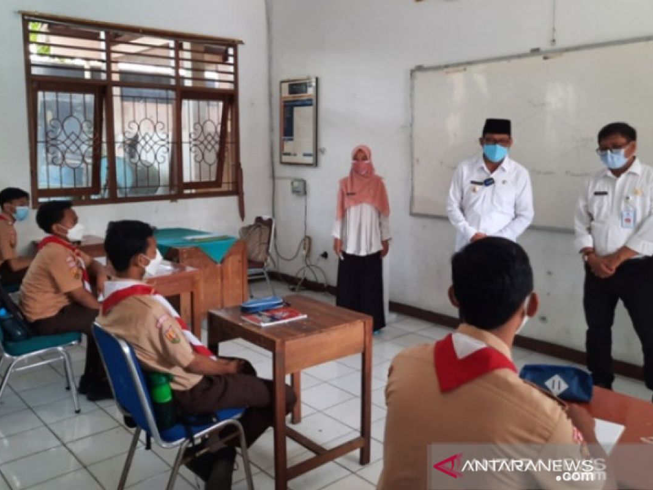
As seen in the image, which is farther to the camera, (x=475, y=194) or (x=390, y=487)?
(x=475, y=194)

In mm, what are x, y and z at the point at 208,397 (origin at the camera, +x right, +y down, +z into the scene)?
(-427, 552, 2227)

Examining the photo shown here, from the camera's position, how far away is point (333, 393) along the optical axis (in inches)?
143

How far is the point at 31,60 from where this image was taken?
16.0 ft

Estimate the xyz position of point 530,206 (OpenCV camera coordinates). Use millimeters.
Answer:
(1268, -238, 3853)

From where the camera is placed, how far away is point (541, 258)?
4202 mm

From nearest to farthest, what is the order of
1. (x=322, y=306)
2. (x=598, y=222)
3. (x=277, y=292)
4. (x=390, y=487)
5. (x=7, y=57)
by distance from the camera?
(x=390, y=487) < (x=322, y=306) < (x=598, y=222) < (x=7, y=57) < (x=277, y=292)

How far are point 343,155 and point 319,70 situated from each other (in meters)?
0.86

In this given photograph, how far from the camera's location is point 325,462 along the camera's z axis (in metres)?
2.63

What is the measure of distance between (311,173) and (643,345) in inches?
136

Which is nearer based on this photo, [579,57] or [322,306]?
[322,306]

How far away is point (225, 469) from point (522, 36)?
3.37 metres

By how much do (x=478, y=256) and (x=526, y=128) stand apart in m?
3.16

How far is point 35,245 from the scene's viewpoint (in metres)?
4.91

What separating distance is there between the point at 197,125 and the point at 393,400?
16.8 feet

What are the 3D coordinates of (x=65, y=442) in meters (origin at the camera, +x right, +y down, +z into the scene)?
(-1.28, 0.97, 2.99)

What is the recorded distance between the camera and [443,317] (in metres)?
4.92

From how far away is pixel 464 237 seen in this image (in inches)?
157

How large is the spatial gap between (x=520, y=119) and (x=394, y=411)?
3.39 m

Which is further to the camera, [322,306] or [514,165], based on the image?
[514,165]

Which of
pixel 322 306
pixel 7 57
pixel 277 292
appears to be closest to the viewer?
pixel 322 306

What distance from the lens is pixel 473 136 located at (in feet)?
14.8

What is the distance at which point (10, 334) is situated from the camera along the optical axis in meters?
3.11
